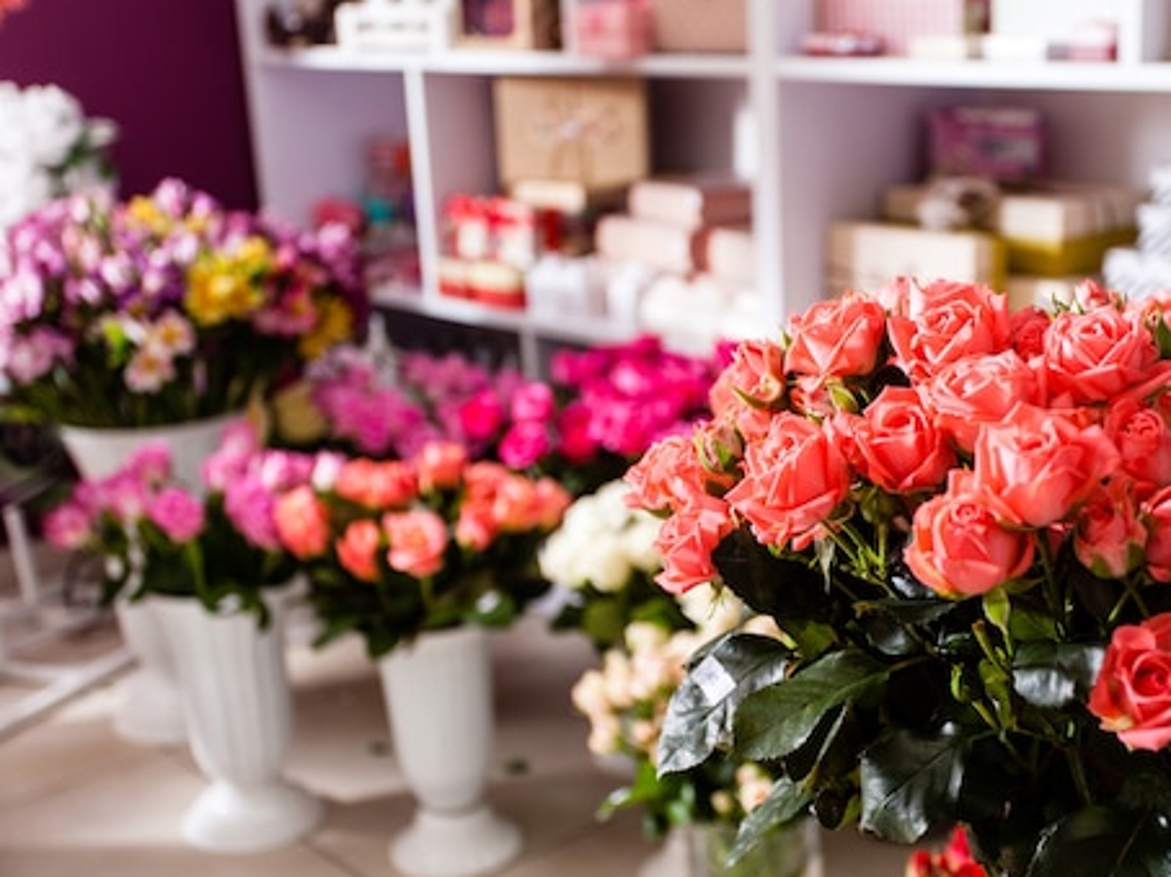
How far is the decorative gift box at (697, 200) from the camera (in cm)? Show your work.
Edges: (627, 202), (751, 199)
Actual span ~ 22.5 cm
Span in pixels = sqrt((751 - 627)**2 + (202 - 199)**2) = 124 px
Focal length ~ 1660 px
Distance from the camera = focal length * actual span / span in pixels = 1660 * 22.5 / 124 = 301.2 cm
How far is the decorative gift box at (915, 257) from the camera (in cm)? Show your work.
Edges: (827, 258), (1001, 250)
Actual span ~ 27.1 cm
Span in pixels = sqrt((1001 - 827)**2 + (258 - 250)**2) = 174 px
Distance from the camera = focal length * actual span / span in pixels = 1660 * 27.1 / 174 = 258.5 cm
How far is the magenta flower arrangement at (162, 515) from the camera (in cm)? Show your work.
Edges: (44, 527), (277, 527)
Actual span ~ 33.5 cm
Span in pixels = 277 - 44 = 233 px
Distance from the camera = focal length * actual span / span in pixels = 1660 * 33.5 / 233 = 238.7 cm
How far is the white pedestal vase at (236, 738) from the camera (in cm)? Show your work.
Edges: (223, 610), (259, 851)
Actual span ~ 35.9 cm
Span in pixels = sqrt((259 - 223)**2 + (851 - 610)**2) = 244 px
Distance from the camera = focal length * actual span / span in pixels = 1660 * 35.9 / 244 = 244.2 cm
